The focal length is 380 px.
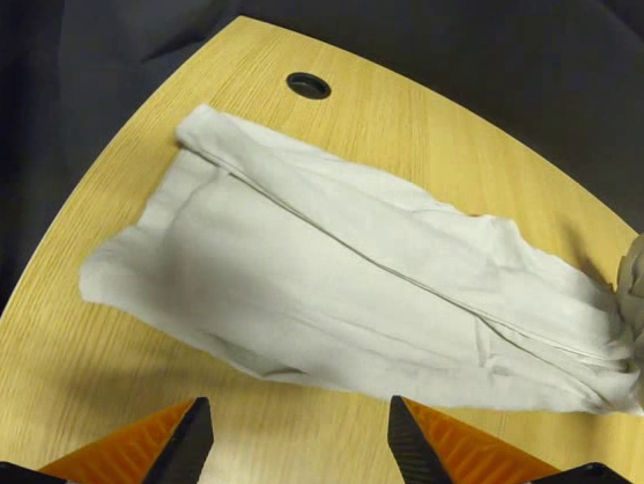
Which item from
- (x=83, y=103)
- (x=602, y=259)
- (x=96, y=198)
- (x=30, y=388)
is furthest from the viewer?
(x=602, y=259)

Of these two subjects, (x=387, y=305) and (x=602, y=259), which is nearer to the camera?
(x=387, y=305)

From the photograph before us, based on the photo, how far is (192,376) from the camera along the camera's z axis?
0.202m

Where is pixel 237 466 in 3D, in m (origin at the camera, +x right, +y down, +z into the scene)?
(-0.050, 0.156, 0.184)

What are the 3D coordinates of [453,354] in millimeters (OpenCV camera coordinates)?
(113, 108, 288)

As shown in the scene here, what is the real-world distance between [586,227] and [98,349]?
730 millimetres

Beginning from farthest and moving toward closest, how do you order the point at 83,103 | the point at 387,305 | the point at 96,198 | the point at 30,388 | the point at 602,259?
the point at 602,259 > the point at 83,103 > the point at 387,305 > the point at 96,198 > the point at 30,388

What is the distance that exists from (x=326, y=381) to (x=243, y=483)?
9.6 centimetres

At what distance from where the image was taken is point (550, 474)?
7.2 cm

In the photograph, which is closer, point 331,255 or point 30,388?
point 30,388

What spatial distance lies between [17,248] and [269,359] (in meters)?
0.619

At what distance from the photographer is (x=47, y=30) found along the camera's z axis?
27.6 cm

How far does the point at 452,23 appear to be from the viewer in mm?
396

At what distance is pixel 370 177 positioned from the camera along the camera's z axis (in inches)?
13.74

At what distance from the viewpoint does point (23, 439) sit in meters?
0.133

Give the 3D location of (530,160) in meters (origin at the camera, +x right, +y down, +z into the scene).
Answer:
(0.368, -0.164, 0.565)

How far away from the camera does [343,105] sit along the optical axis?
16.18 inches

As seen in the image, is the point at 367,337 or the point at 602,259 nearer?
the point at 367,337

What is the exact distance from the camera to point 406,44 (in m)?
0.453

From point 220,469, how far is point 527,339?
12.57 inches

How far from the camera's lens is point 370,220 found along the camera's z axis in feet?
1.037

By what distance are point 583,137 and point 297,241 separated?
56.7cm

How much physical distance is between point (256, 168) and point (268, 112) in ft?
0.351
